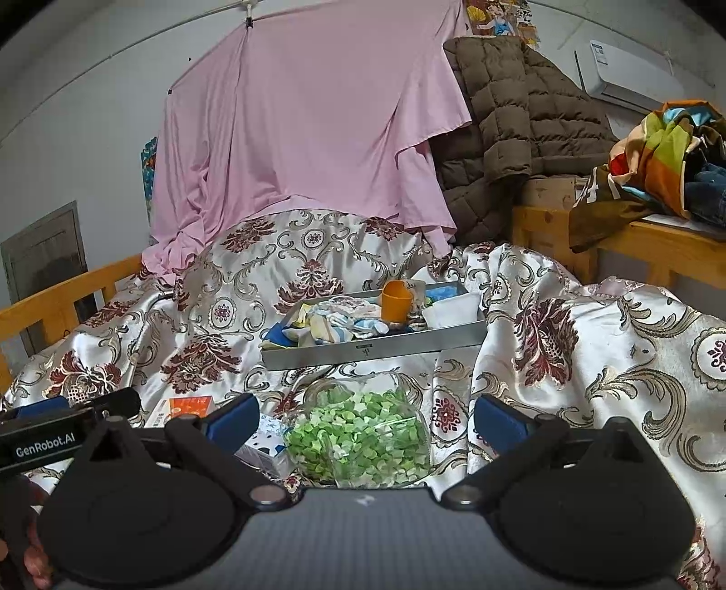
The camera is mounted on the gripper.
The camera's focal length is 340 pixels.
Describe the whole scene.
A shiny floral cover is spread in a room with pale walls, with a tray of cloths and cups and a clear container of green pieces on it. A pink sheet hangs behind, next to a brown quilted item, wooden rails and a wall-mounted air conditioner. Black gripper parts fill the foreground.
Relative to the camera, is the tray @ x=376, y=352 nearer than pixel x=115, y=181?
yes
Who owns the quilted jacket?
I can't tell from the photo.
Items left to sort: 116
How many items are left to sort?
116 items
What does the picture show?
A black gripper faces a patterned, shiny fabric surface holding a grey tray of items and a clear container of green pieces.
